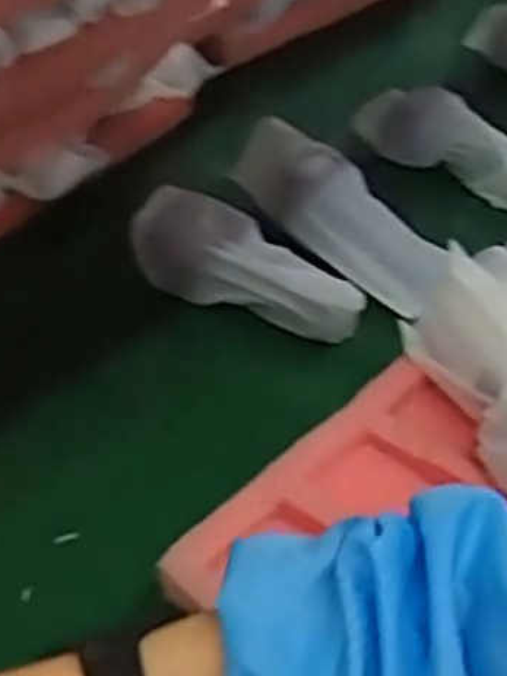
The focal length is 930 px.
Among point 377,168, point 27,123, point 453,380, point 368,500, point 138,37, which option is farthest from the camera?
point 377,168

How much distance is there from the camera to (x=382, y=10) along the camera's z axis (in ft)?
3.81

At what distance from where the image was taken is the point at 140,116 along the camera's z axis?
0.85m

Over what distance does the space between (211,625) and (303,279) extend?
0.33 metres

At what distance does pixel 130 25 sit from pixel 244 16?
8.95 inches

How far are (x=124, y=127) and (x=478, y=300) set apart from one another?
400 millimetres

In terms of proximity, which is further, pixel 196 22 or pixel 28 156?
pixel 196 22

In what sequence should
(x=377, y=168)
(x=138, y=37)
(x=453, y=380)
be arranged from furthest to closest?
(x=377, y=168) > (x=138, y=37) > (x=453, y=380)

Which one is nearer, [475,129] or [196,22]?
[475,129]

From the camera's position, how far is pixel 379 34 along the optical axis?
1159 mm

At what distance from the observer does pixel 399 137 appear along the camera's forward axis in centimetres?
86.0

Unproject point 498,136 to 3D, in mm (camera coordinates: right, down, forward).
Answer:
(210, -170, 817)

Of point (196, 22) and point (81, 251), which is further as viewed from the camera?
point (196, 22)

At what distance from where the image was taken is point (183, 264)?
0.68 meters

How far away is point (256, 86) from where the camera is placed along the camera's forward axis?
1034mm

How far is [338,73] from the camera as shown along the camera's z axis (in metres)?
1.09

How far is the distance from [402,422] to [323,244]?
0.19 m

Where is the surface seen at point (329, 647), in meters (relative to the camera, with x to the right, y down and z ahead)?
(0.029, 0.120, 0.349)

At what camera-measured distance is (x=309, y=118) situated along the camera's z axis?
1085 millimetres

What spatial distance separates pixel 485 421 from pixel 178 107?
1.542 feet

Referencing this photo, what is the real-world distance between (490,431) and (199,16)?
1.807ft

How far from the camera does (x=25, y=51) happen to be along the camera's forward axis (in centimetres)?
66.1

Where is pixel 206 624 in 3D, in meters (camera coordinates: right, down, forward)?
(-0.019, 0.115, 0.365)
